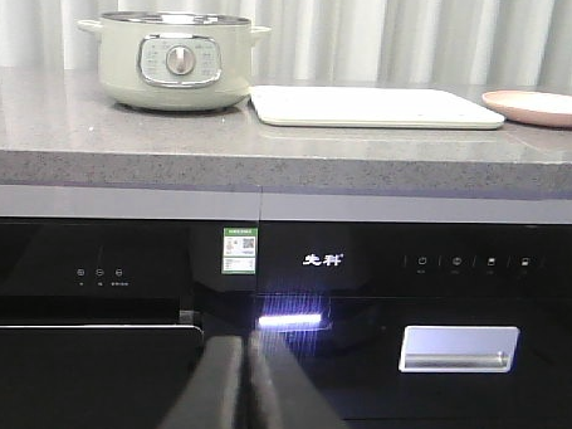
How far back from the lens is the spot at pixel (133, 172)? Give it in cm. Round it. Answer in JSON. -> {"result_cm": 74}
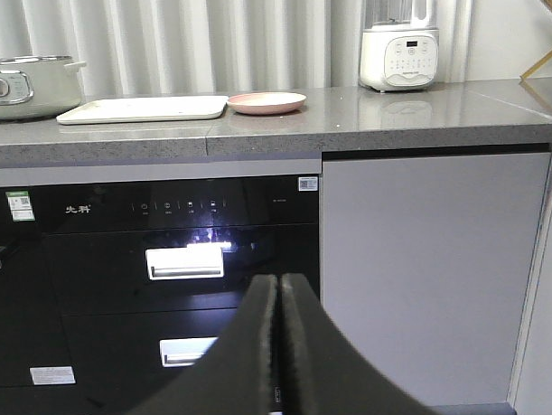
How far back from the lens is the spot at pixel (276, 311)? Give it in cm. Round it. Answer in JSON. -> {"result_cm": 10}
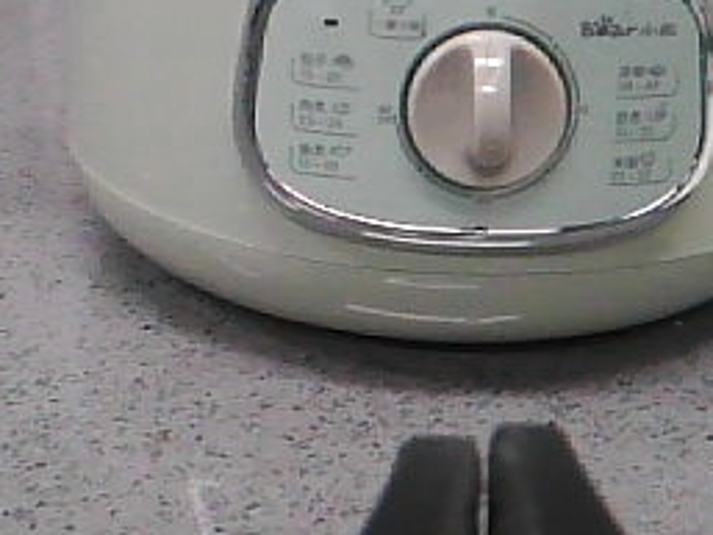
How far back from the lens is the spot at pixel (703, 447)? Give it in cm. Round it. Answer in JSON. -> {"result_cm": 35}
